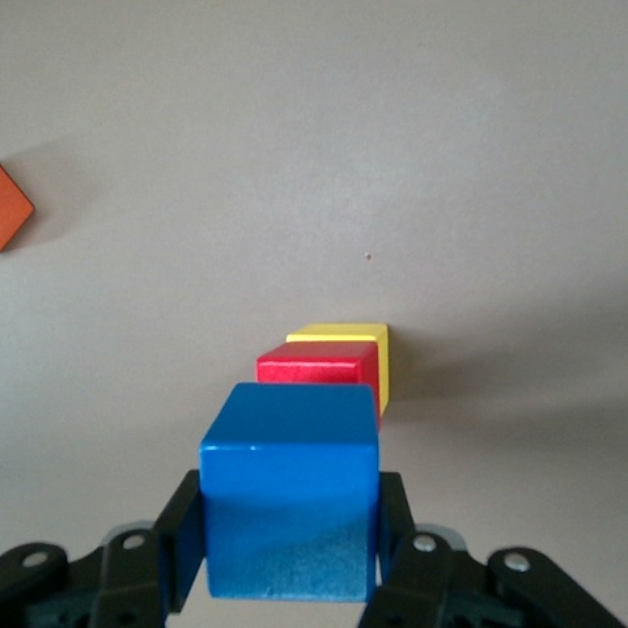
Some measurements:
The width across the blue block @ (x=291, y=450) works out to 4.7 cm.
